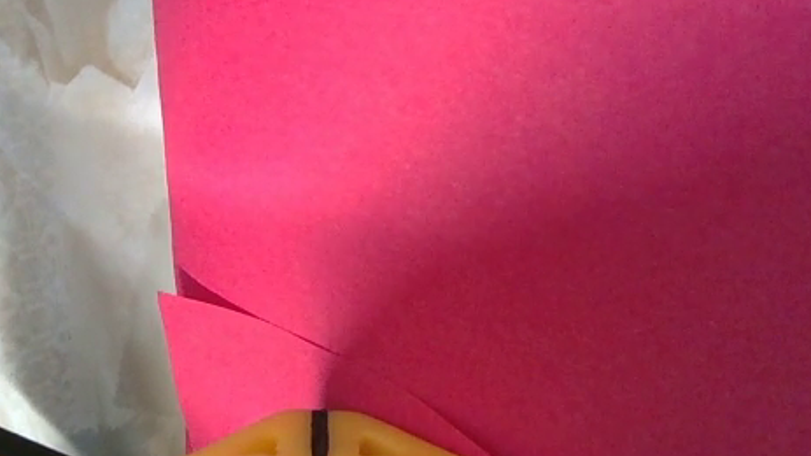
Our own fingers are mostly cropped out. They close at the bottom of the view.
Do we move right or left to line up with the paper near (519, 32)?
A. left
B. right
B

